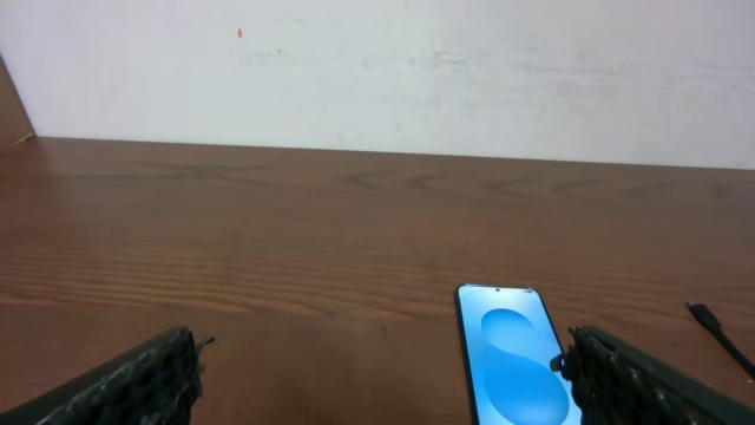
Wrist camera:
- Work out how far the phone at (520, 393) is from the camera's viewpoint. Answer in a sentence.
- The photo places the phone at a depth of 25.8 cm.
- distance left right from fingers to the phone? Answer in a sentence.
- For the fingers to line up with the phone, the hand should shift 9.5 cm to the right.
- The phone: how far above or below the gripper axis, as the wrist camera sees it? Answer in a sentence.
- The TCP, moving up or down in the tool frame to center on the phone, needs to go 15.1 cm down.
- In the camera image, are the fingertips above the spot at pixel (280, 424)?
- Yes.
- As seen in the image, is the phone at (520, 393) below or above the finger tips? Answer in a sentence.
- In the image, the phone at (520, 393) is below the finger tips.
